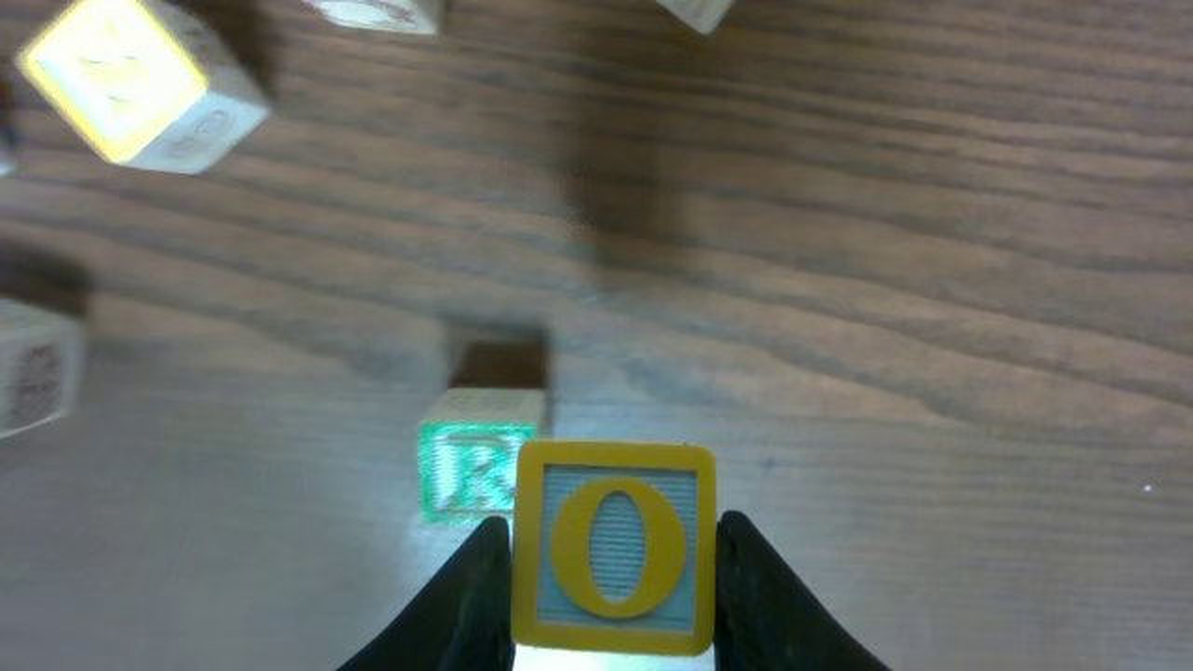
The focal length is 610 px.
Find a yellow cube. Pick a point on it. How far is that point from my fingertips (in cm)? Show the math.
Where the fingertips would meet: pixel (594, 550), depth ≈ 9.5 cm
Yellow cube: pixel (616, 509), depth ≈ 8.5 cm
Ahead = object depth - fingertip depth = 8.5 - 9.5 = -1.0 cm
Right of the fingertips ≈ 0.3 cm
Down from the fingertips ≈ -0.9 cm
Straight-line distance = √(ahead² + right² + down²) = √((-1.0)² + 0.3² + (-0.9)²) = 1.4 cm
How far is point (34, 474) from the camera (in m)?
0.18
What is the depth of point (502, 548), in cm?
8.6
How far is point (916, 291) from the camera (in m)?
0.18
